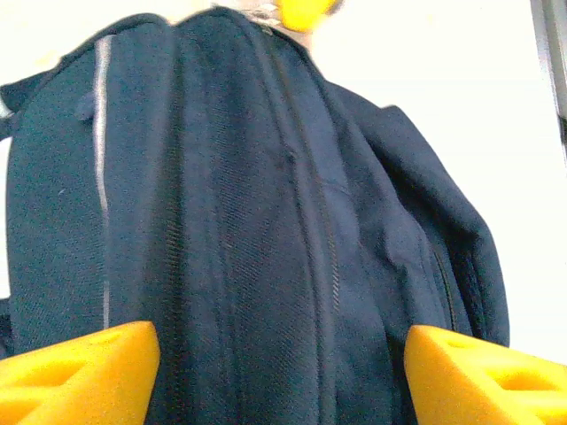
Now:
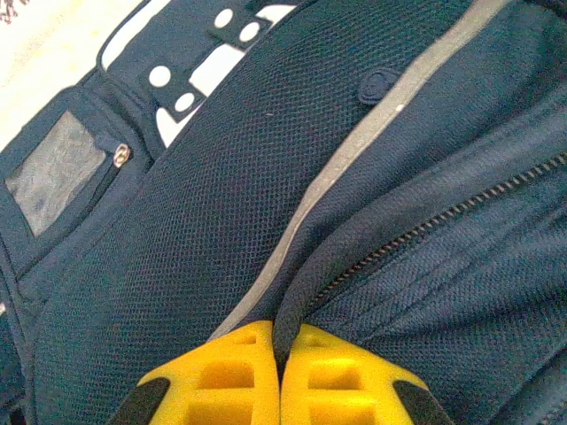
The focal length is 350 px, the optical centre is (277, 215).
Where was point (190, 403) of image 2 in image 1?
on the gripper
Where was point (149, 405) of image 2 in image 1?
on the gripper
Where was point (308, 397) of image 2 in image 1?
on the gripper
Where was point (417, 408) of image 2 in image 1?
on the gripper
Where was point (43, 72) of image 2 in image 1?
out of view
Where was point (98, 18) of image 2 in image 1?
out of view
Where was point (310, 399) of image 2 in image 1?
on the gripper
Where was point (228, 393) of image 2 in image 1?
on the gripper
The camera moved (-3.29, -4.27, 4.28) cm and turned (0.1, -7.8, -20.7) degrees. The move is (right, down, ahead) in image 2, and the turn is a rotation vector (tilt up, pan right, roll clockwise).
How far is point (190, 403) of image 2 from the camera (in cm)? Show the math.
Match in image 1: it moves with the camera, so can't triangulate
Depth ≈ 5.8 cm
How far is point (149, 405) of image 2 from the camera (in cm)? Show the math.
Match in image 1: it moves with the camera, so can't triangulate
Depth ≈ 5.6 cm
